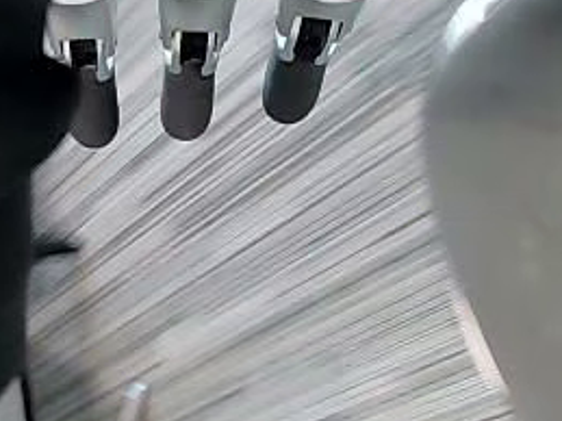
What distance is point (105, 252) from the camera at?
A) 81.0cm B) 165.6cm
A) 81.0cm
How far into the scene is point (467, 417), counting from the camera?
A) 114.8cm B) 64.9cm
B) 64.9cm
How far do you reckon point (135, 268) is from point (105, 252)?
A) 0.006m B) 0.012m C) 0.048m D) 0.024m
C) 0.048m
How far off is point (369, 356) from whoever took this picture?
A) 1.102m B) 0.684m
B) 0.684m
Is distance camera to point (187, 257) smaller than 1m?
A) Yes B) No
A) Yes
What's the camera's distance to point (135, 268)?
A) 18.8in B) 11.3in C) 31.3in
C) 31.3in
